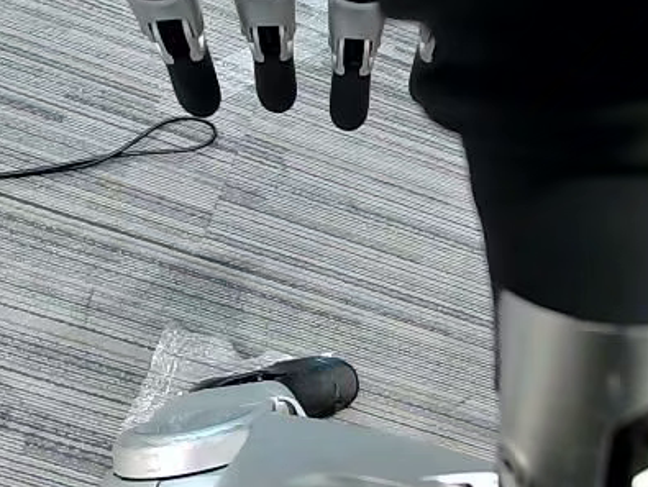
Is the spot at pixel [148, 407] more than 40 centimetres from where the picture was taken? yes
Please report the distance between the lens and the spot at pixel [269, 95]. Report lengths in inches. approximately 8.2 inches
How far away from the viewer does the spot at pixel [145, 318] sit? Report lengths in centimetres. approximately 60.4 centimetres
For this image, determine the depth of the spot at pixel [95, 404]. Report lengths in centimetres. approximately 57.8 centimetres
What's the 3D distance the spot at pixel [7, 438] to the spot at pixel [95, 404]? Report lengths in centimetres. approximately 9.6 centimetres
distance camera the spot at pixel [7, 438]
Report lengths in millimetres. approximately 558 millimetres
